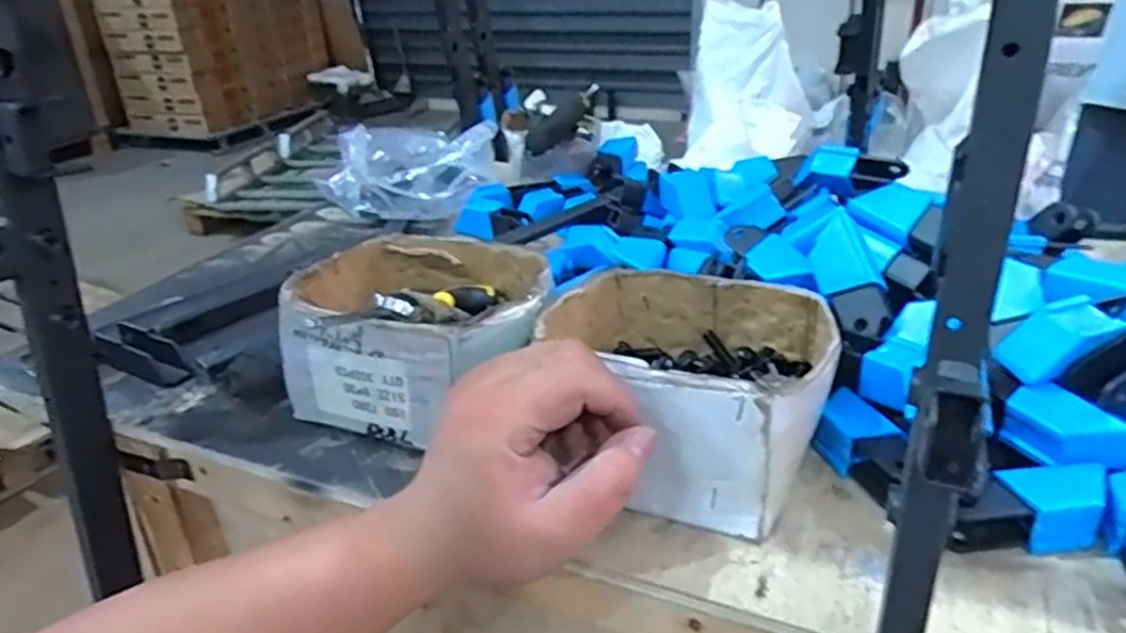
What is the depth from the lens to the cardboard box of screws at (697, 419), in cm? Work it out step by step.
Edges: (535, 339), (841, 341)
Physical span across the view ≈ 17.4 cm
Apparent span = √((841 − 535)² + (341 − 339)²) = 306 px
Focal length ≈ 760 px
Distance = focal length × physical span / apparent span = 760 × 17.4 / 306 = 43.2 cm
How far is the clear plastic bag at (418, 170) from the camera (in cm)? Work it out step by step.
Edges: (316, 182), (497, 177)
Physical span across the view ≈ 19.8 cm
Apparent span = √((497 − 316)² + (182 − 177)²) = 181 px
Distance = focal length × physical span / apparent span = 760 × 19.8 / 181 = 83.1 cm
